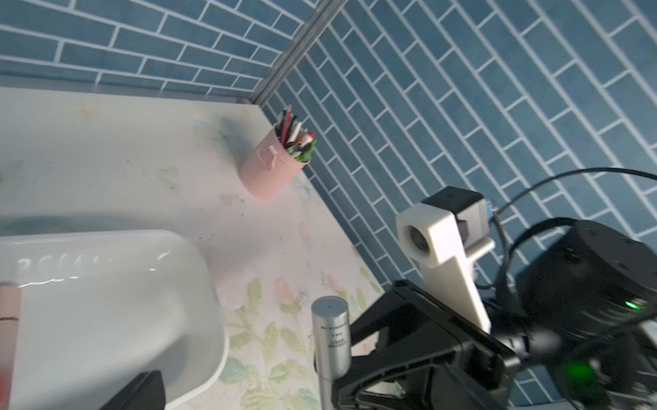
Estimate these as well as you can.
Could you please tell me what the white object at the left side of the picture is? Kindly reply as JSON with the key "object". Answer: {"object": "tray"}
Distance of the point near <161, 274> from the lens? Use a full sentence. Answer: The z-distance from the camera to the point near <161, 274> is 34.0 cm.
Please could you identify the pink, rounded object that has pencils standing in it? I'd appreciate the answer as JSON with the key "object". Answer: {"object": "cup"}
Which has more distance from the camera: the point at <137, 29> or the point at <529, 51>? Use a full sentence. Answer: Looking at the point at <529, 51> and the point at <137, 29>, the one further back is the point at <529, 51>.
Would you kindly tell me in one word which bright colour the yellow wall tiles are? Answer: Blue
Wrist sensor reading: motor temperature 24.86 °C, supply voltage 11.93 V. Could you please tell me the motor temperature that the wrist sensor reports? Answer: The motor temperature is 24.86 °C.
What depth would a depth sensor at the camera report for the point at <154, 365>? Use a full sentence. Answer: The point at <154, 365> lies at roughly 28.6 cm from the camera.
